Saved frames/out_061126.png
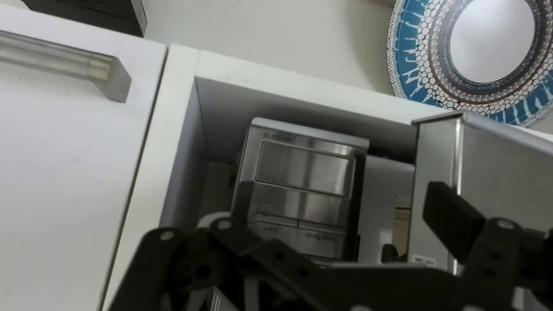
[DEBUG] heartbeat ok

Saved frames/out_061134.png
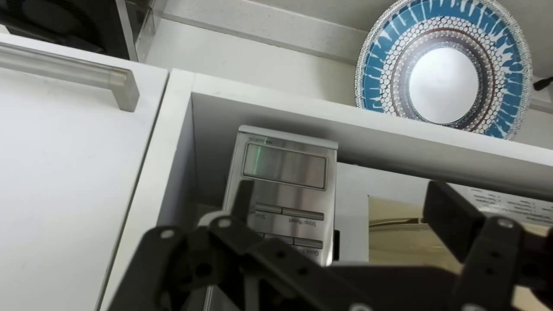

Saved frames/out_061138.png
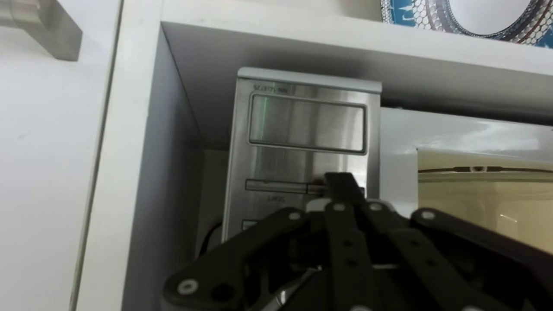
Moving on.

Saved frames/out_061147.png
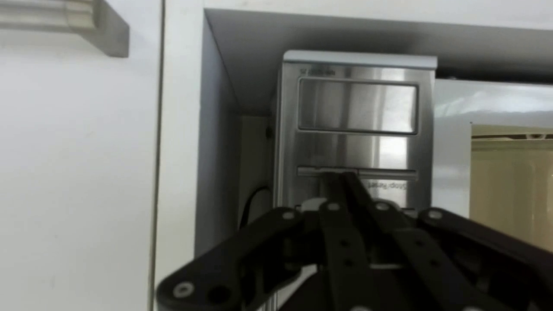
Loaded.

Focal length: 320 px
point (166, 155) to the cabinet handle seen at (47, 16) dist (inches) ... 2.9
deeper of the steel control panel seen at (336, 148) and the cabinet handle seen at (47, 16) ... steel control panel
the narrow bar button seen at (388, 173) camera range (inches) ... 6.9
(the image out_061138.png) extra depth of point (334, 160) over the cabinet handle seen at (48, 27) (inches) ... 1.9
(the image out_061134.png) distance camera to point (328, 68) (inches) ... 30.3
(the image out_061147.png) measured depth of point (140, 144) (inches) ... 6.3
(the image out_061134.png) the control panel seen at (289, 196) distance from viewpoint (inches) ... 9.8
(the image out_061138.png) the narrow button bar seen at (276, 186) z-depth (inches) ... 6.9
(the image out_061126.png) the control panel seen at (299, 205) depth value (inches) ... 8.5
